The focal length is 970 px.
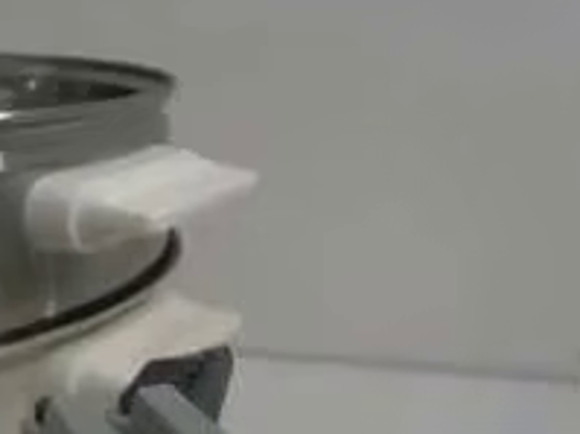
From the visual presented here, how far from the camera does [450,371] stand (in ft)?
2.17

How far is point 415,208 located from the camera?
65.3 centimetres

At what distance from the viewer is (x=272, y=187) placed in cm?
67.3

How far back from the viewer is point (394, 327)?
2.221 feet

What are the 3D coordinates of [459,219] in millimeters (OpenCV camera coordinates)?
(115, 1, 648)

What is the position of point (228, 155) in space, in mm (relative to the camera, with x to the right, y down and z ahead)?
(-41, -43, 674)

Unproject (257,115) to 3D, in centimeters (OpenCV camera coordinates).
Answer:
(-2.1, -7.0, 66.3)

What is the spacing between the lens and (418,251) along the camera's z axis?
659 millimetres

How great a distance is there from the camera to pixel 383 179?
2.143 feet

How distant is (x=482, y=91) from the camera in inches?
24.52

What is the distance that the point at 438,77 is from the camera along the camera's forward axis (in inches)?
24.69

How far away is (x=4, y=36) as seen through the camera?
2.273 feet
